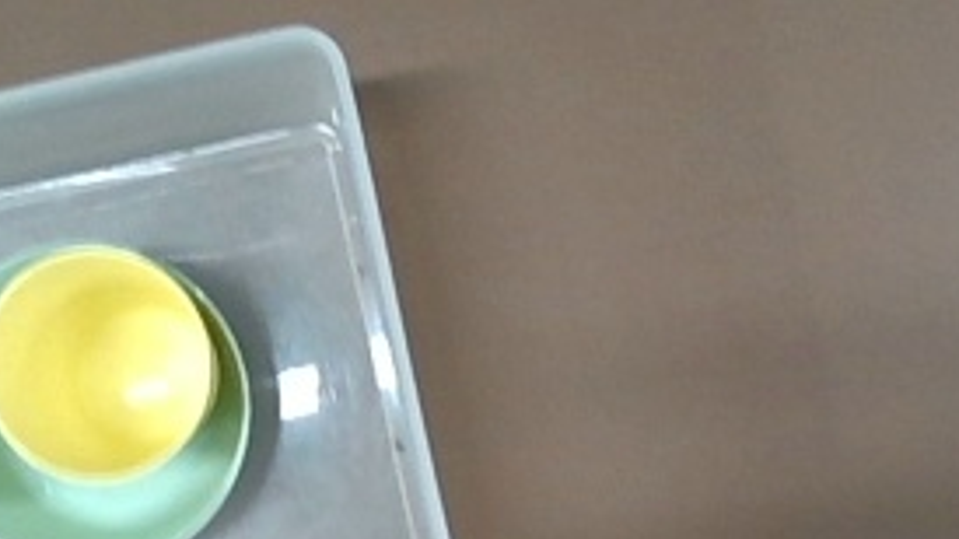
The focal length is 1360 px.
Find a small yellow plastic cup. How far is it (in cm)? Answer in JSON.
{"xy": [96, 358], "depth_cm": 48.5}
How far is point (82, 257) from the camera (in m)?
0.45
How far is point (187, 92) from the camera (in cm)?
46.0
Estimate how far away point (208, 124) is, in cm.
50.2
